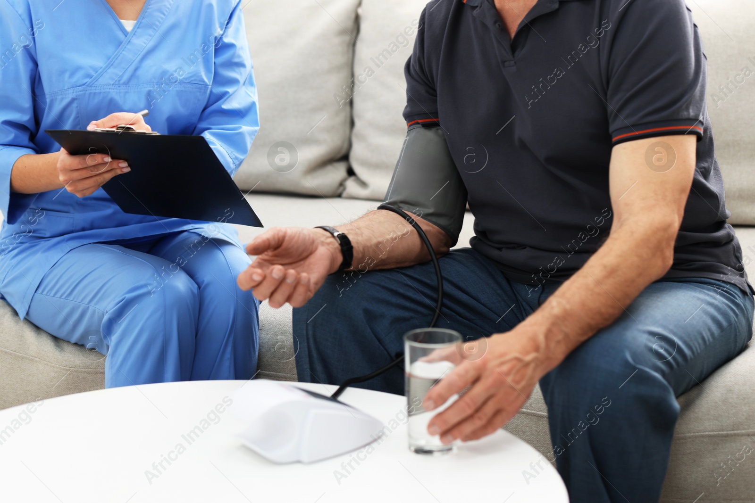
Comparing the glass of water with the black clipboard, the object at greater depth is the black clipboard.
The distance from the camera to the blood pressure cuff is 1.53 meters.
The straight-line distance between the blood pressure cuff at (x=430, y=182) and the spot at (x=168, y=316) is 0.42 meters.
